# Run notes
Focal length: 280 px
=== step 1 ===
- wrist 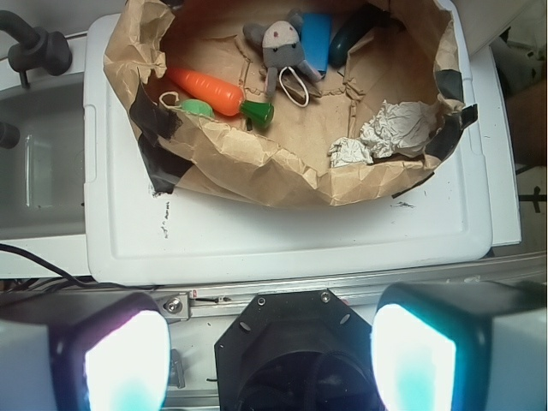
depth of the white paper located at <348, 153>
about 27.1 cm

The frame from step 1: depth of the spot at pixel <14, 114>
about 29.5 cm

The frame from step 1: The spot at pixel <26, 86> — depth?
about 29.6 cm

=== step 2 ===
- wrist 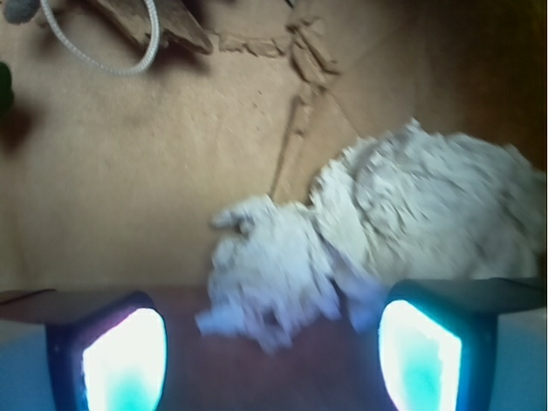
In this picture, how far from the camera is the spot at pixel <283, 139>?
about 10.4 cm

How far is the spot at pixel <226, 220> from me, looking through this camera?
about 9.9 cm

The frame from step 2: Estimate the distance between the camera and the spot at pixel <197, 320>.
about 9.9 cm

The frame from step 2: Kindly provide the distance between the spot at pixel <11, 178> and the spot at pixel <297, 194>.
about 9.5 cm

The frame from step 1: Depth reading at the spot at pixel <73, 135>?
about 29.4 cm

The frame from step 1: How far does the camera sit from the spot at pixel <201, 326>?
about 28.0 cm

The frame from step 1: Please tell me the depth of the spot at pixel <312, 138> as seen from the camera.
about 29.5 cm

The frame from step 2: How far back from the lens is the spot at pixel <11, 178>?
about 8.3 cm

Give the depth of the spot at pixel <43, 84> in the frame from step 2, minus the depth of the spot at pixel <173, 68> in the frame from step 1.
-20.8 cm

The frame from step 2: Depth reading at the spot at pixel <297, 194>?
about 10.4 cm

